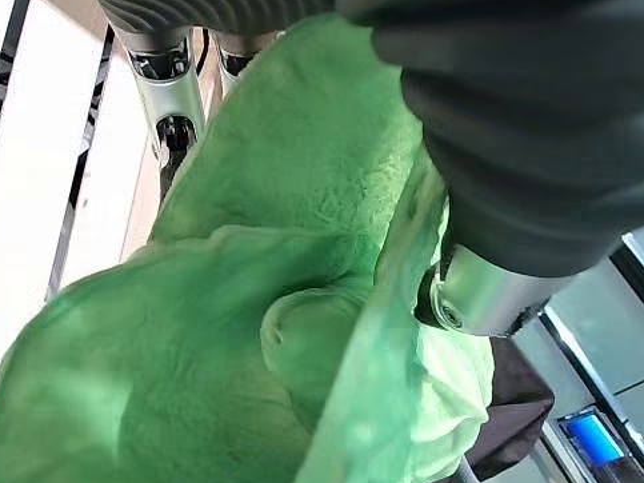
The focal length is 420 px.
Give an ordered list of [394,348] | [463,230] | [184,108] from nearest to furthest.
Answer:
[463,230] < [394,348] < [184,108]

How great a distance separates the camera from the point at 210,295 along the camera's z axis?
106 mm

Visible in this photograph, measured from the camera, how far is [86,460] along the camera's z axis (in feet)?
0.324

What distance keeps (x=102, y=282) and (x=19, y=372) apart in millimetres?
29

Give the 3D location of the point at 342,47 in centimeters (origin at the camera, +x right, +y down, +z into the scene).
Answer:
(0.4, -4.4, 9.6)

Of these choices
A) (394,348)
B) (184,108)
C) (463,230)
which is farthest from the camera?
(184,108)

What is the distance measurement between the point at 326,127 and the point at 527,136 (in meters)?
0.059

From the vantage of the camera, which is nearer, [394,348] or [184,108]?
[394,348]

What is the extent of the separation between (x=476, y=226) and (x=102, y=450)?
0.103 metres

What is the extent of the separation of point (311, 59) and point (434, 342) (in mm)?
78

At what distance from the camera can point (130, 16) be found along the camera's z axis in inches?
3.60

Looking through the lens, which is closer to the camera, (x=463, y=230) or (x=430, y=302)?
(x=463, y=230)

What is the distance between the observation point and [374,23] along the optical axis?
0.200ft

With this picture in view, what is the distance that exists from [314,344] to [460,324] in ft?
0.113

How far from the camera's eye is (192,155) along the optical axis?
111 millimetres

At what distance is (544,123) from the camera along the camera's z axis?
0.183 ft

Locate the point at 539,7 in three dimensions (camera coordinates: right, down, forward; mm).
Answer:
(24, -26, 48)

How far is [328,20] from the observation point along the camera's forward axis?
0.298 feet

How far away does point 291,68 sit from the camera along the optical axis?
3.97 inches

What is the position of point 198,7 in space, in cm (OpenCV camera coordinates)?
(-2.5, -4.7, 8.4)

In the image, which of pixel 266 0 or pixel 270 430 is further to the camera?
pixel 270 430

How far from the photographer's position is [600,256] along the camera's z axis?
0.074 metres

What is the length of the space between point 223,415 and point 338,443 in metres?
0.034
